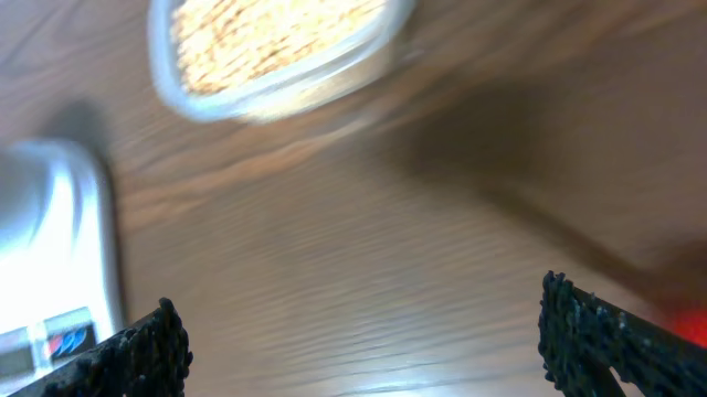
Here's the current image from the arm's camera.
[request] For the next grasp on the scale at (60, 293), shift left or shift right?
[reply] Left
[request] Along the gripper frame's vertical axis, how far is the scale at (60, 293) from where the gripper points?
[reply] 12.6 centimeters down
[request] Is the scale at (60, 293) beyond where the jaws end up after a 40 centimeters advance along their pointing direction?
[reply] No
